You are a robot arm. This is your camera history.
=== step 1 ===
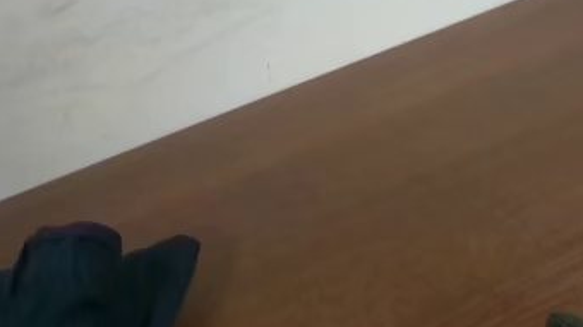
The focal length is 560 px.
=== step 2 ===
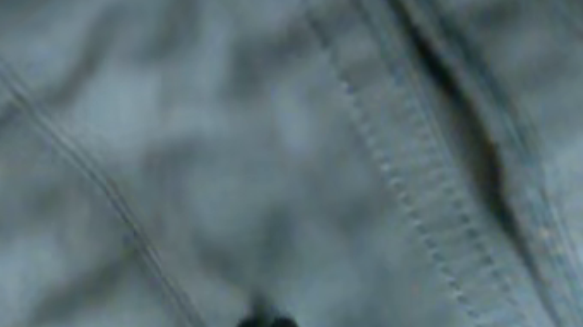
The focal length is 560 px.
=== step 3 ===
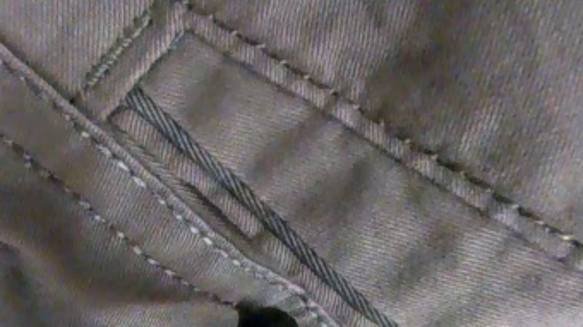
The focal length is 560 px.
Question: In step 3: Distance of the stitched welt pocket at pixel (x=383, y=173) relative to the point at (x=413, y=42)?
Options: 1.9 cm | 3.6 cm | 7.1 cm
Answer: 1.9 cm

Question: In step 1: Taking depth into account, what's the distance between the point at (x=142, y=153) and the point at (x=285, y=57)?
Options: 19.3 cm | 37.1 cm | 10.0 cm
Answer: 19.3 cm

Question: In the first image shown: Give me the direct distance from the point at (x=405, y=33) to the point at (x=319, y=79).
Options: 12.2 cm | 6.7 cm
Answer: 12.2 cm

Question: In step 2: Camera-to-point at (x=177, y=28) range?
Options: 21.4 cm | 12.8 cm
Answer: 12.8 cm

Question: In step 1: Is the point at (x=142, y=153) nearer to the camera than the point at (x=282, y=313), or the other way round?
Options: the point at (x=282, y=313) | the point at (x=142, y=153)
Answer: the point at (x=282, y=313)

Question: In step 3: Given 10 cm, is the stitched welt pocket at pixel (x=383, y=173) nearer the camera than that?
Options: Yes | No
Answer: Yes

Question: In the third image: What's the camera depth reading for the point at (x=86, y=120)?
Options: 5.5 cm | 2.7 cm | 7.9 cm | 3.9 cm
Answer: 7.9 cm

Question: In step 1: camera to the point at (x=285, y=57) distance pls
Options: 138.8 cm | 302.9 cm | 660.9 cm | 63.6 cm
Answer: 63.6 cm

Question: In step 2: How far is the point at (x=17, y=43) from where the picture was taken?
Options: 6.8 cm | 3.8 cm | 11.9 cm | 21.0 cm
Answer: 11.9 cm

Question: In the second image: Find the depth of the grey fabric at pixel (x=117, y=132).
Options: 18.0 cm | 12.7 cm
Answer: 12.7 cm

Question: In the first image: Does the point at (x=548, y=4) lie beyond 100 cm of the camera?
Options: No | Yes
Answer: No

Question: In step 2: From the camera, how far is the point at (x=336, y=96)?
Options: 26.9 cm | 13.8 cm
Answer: 13.8 cm

